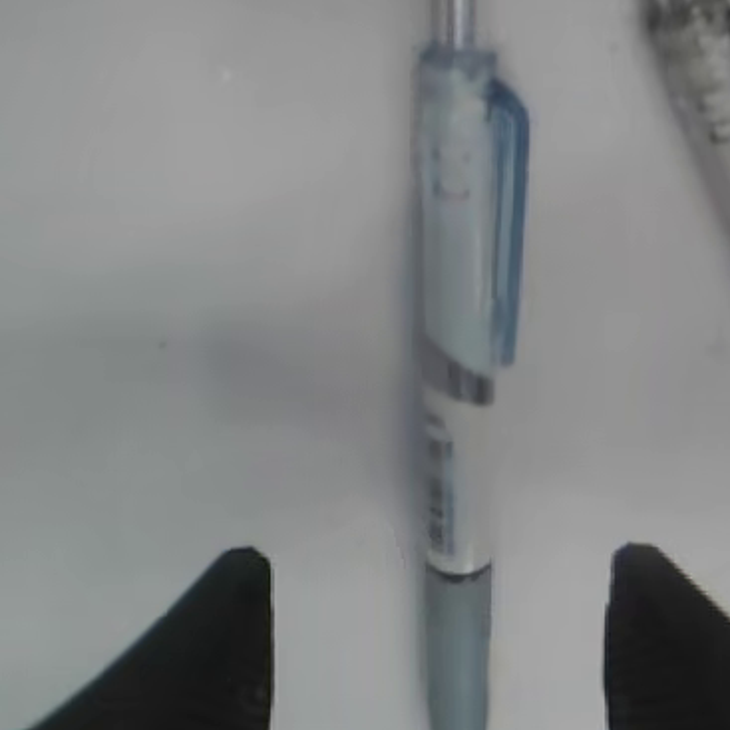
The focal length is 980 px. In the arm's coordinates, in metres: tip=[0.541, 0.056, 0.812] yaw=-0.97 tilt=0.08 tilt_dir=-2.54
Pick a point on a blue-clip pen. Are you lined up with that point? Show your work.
Blue-clip pen: pixel (458, 365)
Going straight down, the gripper lands at: (438, 454)
Error right in the picture ≈ 0.003 m
Error up in the picture ≈ 0.016 m
Picture right, in the arm's axes = (cos(yaw), sin(yaw)) = (cos(-0.97), sin(-0.97)) = (0.565, -0.825)
Picture up, in the arm's axes = (-sin(yaw), cos(yaw)) = (0.825, 0.565)
Move = error right × picture right + error up × picture up = 0.003 × (0.565, -0.825) + 0.016 × (0.825, 0.565) = (0.015, 0.007) m
Goal = tip + move = (0.541, 0.056) + (0.015, 0.007) = (0.556, 0.063) m
Length of the move = √(0.015² + 0.007²) = 0.017 m
Lined up (within 0.02 m)? 0.017 < 0.02, so yes
